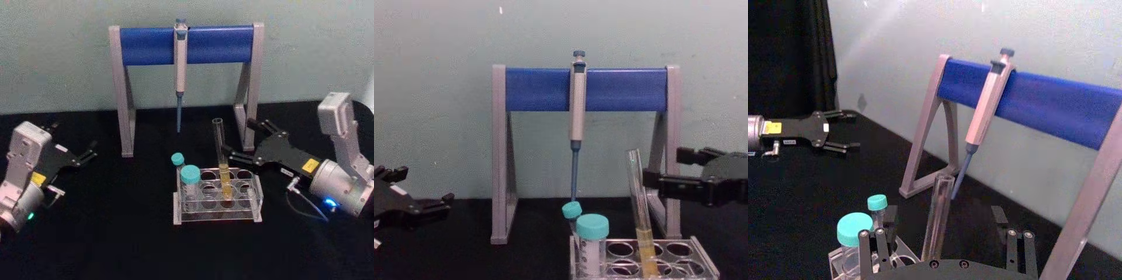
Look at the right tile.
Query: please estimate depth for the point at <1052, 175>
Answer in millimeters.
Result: 420
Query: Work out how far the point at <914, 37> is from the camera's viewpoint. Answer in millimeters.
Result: 587
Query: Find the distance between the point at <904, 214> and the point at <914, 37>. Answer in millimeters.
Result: 431
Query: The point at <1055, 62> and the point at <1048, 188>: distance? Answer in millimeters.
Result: 227
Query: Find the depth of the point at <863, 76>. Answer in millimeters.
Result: 803
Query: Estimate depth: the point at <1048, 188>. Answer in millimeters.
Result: 430
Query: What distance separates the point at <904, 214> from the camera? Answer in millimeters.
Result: 418
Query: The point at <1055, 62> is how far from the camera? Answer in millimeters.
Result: 371
